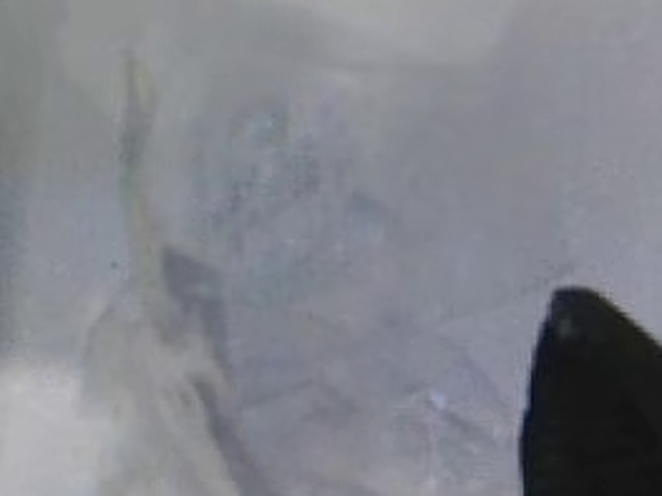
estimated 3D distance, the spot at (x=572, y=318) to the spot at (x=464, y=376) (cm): 5.0
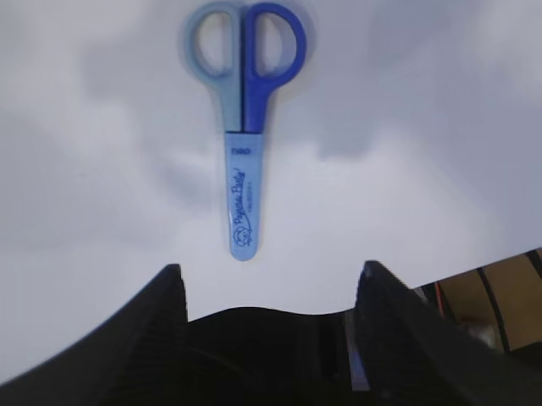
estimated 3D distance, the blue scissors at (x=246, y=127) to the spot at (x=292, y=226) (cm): 5.7
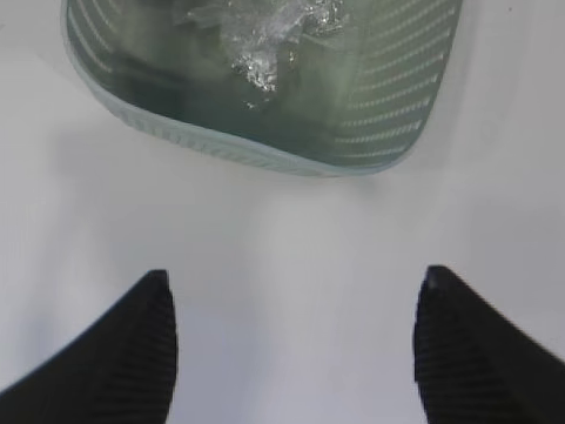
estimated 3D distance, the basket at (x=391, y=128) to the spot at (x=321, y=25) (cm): 6.7
